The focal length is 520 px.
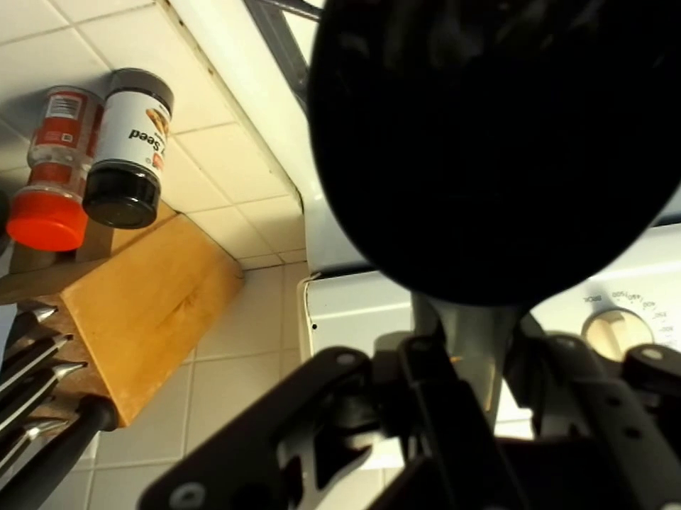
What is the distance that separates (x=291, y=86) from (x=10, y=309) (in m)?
0.247

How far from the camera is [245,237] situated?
2.006 ft

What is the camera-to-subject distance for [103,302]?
41.8 centimetres

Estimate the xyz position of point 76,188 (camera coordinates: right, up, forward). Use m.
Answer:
(-0.182, 0.046, 0.373)

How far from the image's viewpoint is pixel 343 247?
0.526 m

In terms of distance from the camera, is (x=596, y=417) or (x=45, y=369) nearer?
(x=596, y=417)

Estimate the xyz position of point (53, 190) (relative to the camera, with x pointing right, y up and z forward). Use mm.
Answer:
(-191, 43, 361)

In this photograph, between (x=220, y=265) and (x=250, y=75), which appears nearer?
(x=250, y=75)

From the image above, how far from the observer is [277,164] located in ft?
1.670

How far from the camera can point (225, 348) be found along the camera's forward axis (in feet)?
2.078

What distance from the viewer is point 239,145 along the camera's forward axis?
1.527ft

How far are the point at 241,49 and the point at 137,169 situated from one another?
115mm

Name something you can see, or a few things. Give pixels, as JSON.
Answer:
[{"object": "saucepan", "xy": [518, 156]}]

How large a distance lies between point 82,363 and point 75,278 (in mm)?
63

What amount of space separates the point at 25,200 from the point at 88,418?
165 mm

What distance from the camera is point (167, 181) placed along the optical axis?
1.669 feet

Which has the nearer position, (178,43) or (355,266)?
(178,43)

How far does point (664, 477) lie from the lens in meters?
0.073
